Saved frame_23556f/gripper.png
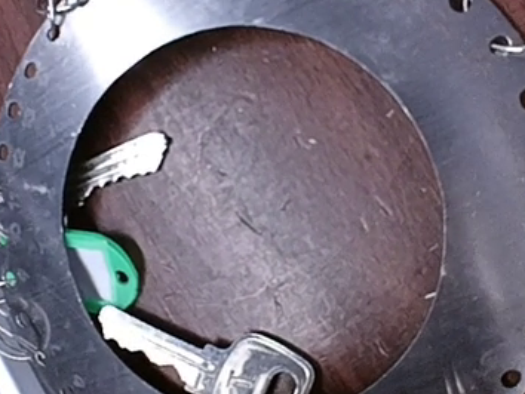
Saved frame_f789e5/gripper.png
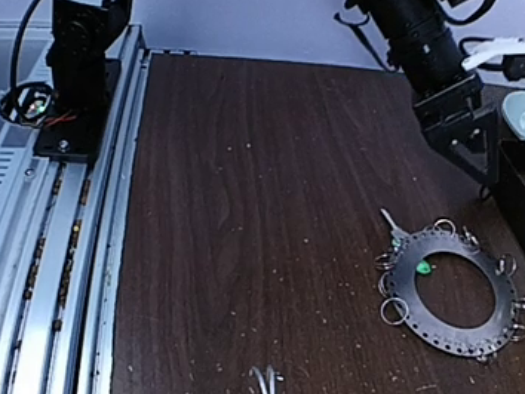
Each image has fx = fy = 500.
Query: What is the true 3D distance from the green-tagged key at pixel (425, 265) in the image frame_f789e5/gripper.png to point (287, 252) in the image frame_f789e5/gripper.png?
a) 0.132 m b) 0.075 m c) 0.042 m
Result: a)
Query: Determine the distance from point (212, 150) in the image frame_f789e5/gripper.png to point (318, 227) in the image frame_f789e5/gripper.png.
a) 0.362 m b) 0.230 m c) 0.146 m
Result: c)
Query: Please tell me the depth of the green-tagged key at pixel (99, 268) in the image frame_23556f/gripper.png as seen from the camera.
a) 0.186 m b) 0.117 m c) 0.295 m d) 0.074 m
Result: b)
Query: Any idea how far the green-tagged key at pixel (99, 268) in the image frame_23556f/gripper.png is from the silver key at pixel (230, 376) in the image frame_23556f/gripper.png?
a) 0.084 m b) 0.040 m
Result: b)
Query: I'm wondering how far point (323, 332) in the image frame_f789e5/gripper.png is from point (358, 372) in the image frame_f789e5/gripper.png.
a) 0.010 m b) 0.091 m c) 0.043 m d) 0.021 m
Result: c)
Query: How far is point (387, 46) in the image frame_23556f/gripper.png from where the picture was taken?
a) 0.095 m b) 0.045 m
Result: a)
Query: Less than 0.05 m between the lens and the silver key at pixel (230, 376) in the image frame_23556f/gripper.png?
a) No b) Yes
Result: a)
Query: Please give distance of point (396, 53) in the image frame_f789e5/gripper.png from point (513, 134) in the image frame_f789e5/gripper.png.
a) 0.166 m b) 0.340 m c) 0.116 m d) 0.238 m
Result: b)
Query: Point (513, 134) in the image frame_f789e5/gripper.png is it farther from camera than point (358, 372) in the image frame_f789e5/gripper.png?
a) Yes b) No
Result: a)
